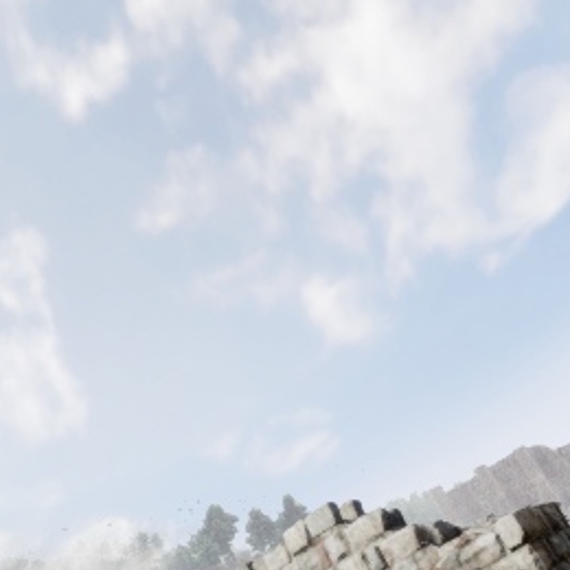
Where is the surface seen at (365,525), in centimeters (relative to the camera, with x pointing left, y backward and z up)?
(-115, -964, -352)

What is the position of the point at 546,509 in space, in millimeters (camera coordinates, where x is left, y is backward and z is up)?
(-3334, -8661, -2933)

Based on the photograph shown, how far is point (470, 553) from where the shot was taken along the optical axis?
8.29 m

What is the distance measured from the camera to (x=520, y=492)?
68969 millimetres

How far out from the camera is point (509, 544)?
7.97 metres

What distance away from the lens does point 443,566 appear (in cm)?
847

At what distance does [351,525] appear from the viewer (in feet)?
32.2

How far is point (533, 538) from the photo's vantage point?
7.92 meters

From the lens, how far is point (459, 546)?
8.40m

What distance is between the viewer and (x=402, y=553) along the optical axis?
30.1ft

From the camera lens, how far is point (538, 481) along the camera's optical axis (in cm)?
6875
